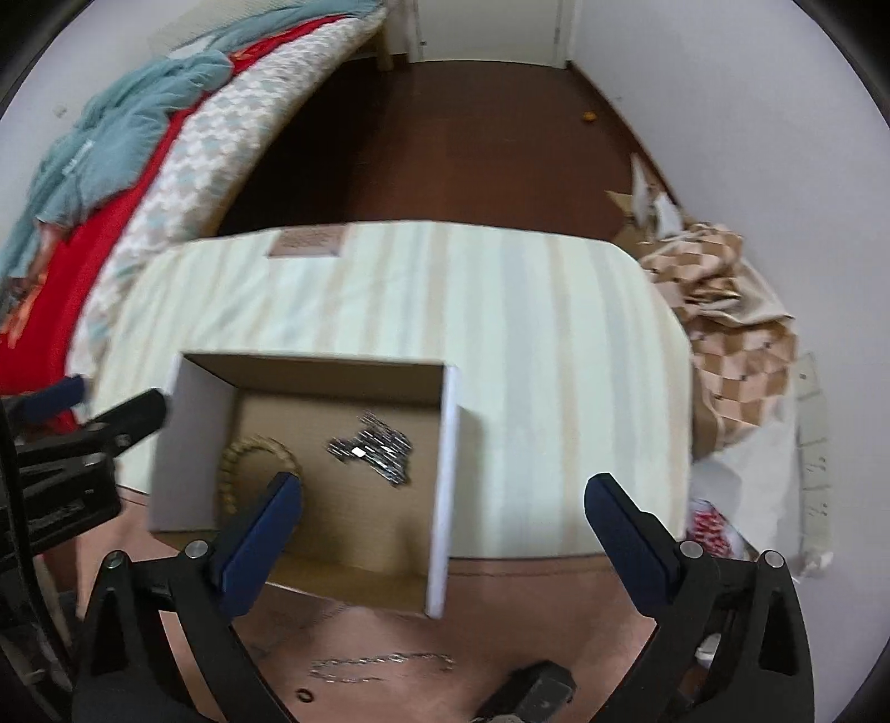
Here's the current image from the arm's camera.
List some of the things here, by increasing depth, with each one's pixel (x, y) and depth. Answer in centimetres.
1. cardboard box: [359, 539]; 20.0 cm
2. beige braided ring: [231, 456]; 21.6 cm
3. silver metal chain: [387, 450]; 21.8 cm
4. bed: [573, 366]; 23.2 cm

